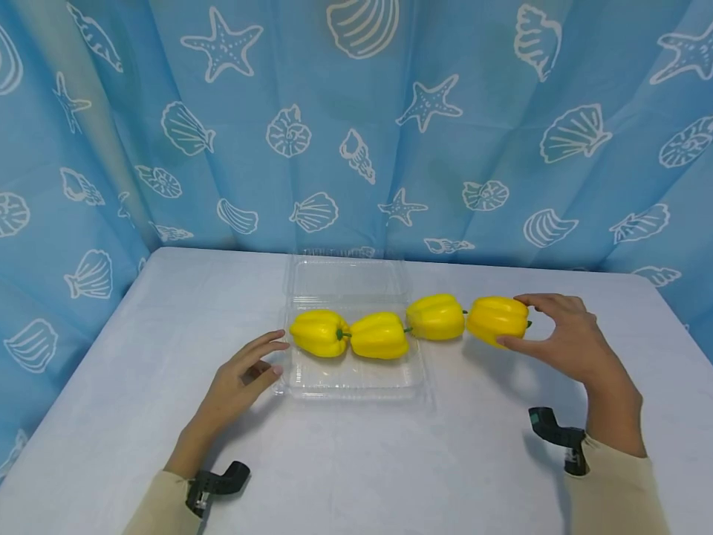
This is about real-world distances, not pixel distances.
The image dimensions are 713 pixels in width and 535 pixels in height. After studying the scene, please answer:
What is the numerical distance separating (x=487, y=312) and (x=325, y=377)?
26.1 centimetres

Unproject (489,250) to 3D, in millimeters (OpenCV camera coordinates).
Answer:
(270, -39, 785)

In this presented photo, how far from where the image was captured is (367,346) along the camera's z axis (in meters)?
0.563

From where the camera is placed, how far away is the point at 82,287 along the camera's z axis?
557 millimetres

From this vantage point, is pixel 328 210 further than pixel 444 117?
Yes

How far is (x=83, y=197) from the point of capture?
0.518 m

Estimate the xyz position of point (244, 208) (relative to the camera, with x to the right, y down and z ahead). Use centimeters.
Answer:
(-21.5, -12.6, 69.2)

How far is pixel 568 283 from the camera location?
77.4 cm

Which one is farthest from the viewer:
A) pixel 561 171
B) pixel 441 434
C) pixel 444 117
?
pixel 561 171

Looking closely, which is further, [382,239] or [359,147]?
[382,239]

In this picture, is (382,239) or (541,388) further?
(382,239)

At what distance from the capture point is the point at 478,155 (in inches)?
24.62

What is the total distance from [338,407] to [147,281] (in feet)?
1.481

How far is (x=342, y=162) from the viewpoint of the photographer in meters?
0.631

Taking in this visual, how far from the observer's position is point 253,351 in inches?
19.75

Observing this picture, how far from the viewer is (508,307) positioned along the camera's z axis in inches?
21.16

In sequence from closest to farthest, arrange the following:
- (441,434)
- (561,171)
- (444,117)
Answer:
1. (441,434)
2. (444,117)
3. (561,171)

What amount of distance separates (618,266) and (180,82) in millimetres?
899

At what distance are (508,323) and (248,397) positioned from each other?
1.196 feet

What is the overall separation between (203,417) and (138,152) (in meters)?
0.512

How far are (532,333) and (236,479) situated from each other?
0.430 metres

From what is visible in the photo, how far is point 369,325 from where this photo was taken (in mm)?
572

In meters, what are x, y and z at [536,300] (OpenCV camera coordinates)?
(0.240, 0.049, 0.521)
